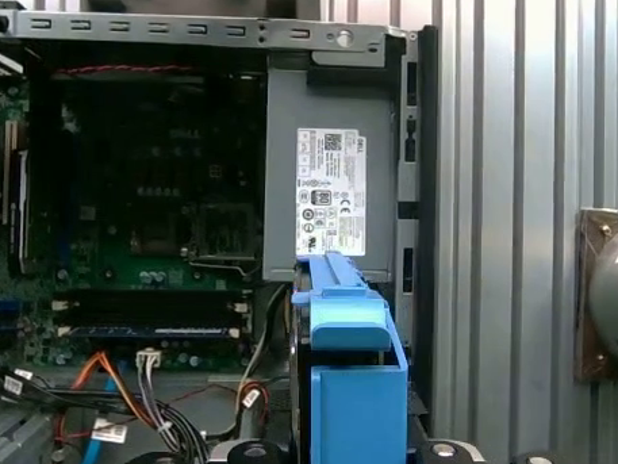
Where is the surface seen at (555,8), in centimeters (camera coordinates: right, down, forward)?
(23.5, -21.3, 50.1)

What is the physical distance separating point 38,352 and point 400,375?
16.88 inches

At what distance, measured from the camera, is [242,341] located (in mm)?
467

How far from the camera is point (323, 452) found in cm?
11.1

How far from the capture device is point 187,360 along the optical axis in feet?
1.502

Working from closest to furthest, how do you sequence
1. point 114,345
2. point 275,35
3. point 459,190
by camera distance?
point 275,35, point 114,345, point 459,190

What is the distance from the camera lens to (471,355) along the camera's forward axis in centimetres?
50.4

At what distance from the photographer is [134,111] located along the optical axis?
0.454 m

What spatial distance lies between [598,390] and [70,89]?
553 millimetres

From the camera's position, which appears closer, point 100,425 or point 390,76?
point 390,76

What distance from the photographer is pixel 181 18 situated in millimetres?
303

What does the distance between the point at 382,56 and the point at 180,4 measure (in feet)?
0.786

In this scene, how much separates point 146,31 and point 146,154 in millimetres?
168

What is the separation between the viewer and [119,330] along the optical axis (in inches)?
17.26

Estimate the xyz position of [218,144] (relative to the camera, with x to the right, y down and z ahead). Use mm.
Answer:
(-78, -76, 459)

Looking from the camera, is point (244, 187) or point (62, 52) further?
point (244, 187)

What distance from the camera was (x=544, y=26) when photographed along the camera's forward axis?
1.641 feet

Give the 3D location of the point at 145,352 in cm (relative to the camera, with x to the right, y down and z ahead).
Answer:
(-13.4, 9.8, 44.1)

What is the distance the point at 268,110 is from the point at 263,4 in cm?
19.8

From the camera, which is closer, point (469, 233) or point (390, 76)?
point (390, 76)

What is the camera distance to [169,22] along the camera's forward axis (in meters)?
0.303

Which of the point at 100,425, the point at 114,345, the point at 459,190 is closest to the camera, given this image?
the point at 100,425

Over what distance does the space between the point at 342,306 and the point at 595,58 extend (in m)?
0.504
